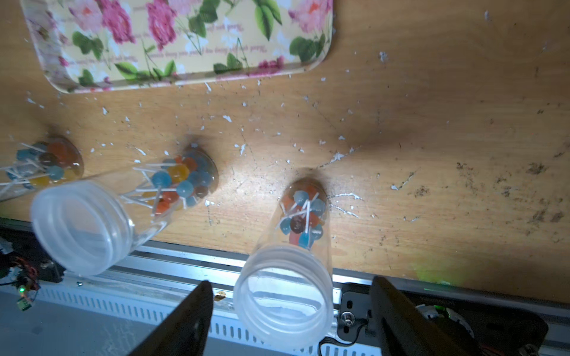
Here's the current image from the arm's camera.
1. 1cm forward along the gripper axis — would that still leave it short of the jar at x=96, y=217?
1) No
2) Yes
2
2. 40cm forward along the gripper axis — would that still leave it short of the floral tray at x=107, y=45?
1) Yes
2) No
2
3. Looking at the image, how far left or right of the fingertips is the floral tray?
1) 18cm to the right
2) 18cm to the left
2
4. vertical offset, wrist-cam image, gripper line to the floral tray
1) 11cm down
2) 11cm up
2
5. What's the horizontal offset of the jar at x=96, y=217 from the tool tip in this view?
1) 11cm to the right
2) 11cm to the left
2
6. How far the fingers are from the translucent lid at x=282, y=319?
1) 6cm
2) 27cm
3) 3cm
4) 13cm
3
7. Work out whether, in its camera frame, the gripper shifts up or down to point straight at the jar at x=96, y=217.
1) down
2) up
2
